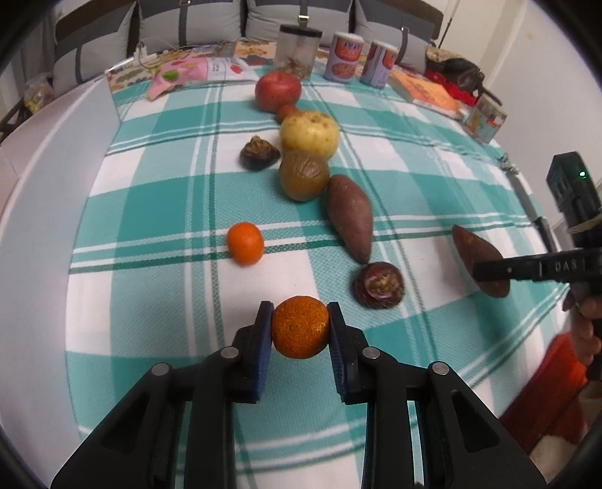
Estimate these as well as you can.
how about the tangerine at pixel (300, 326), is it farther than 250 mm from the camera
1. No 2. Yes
1. No
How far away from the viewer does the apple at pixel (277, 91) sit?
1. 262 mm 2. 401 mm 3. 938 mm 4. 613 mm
1. 262 mm
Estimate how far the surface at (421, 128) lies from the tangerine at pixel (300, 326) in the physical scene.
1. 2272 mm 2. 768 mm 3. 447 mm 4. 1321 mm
3. 447 mm
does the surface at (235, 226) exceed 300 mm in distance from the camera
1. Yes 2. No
2. No
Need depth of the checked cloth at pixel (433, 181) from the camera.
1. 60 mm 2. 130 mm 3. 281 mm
3. 281 mm
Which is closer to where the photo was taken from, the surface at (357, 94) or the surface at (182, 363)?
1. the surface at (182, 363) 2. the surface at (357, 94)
1. the surface at (182, 363)
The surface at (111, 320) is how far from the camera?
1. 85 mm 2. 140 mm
2. 140 mm
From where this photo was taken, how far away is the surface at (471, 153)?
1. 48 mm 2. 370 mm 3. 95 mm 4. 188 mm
2. 370 mm
